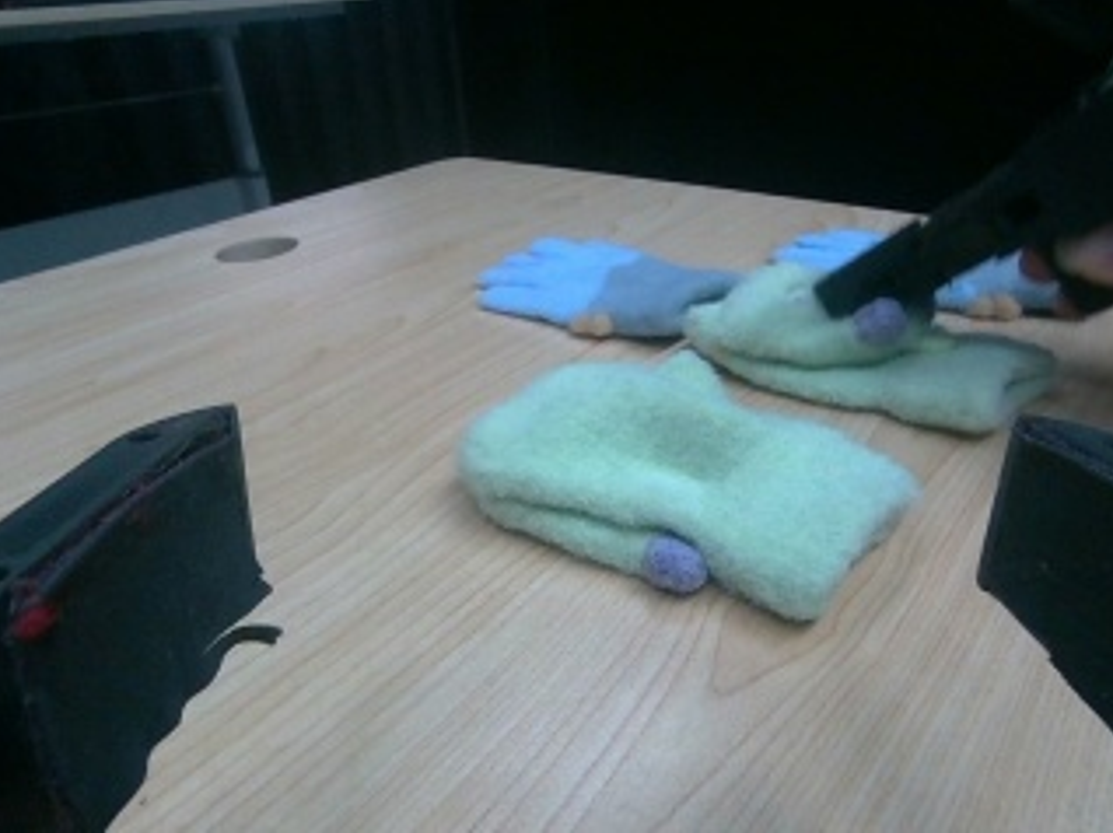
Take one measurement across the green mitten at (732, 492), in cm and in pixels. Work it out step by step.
Actual size: about 10.4 cm
Edge pixels: (506, 402), (870, 548)
Apparent size = sqrt((870 - 506)^2 + (548 - 402)^2) = 392 px
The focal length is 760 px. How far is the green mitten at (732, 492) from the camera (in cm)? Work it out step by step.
Depth = focal length * actual size / apparent size = 760 * 10.4 / 392 = 20.2 cm
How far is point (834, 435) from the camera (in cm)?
20.7
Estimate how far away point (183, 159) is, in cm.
169.7
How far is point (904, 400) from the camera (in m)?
0.247
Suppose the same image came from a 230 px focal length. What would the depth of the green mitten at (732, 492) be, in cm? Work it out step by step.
Depth = focal length * actual size / apparent size = 230 * 10.4 / 392 = 6.1 cm
